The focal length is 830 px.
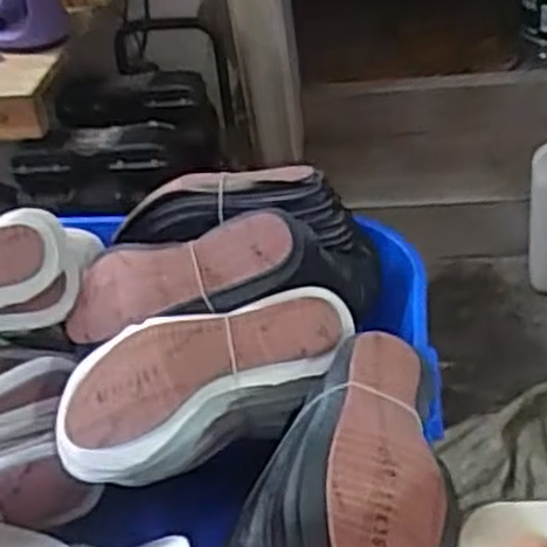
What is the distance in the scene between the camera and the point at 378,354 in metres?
0.641

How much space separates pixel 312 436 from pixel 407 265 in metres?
0.299

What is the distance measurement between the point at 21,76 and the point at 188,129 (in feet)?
0.951

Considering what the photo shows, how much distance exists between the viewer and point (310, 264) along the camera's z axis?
0.716m

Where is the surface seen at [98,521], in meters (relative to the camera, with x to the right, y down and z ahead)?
(-0.148, 0.211, 0.739)

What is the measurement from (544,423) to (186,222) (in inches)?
36.61

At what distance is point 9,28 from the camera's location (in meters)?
1.411

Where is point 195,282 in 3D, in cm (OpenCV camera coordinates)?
(-6.5, 0.7, 71.3)

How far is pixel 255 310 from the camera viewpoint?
2.256 feet

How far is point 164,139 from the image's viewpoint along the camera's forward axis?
1.452 m

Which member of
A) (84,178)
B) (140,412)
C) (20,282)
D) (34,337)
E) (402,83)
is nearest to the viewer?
(140,412)

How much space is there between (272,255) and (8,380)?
0.866ft

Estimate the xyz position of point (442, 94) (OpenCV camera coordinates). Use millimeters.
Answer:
(408, -434, 1947)

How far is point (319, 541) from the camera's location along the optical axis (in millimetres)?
511

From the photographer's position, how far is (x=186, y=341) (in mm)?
674

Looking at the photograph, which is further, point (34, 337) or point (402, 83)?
point (402, 83)

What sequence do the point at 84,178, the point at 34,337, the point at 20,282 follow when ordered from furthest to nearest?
the point at 84,178, the point at 34,337, the point at 20,282

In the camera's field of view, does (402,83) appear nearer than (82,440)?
No

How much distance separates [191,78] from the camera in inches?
63.41

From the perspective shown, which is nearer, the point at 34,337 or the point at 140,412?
the point at 140,412

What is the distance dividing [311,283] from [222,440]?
15.4 cm

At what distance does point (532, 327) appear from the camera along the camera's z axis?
1704 millimetres

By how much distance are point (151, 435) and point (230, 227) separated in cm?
18.6
